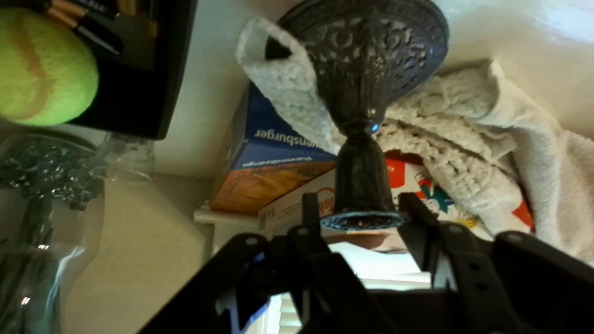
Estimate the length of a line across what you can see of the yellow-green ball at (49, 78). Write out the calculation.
Actual span ~ 5.7 cm
Endpoints: (49, 18), (49, 125)
Span in the image = 125 - 18 = 107 px
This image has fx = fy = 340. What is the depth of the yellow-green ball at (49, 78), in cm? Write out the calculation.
Depth = focal length * actual span / span in the image = 340 * 5.7 / 107 = 18.1 cm
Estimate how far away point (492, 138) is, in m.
0.241
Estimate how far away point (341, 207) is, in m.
0.140
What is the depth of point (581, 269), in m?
0.102
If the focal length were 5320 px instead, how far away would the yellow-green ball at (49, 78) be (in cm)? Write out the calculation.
Depth = focal length * actual span / span in the image = 5320 * 5.7 / 107 = 283.4 cm
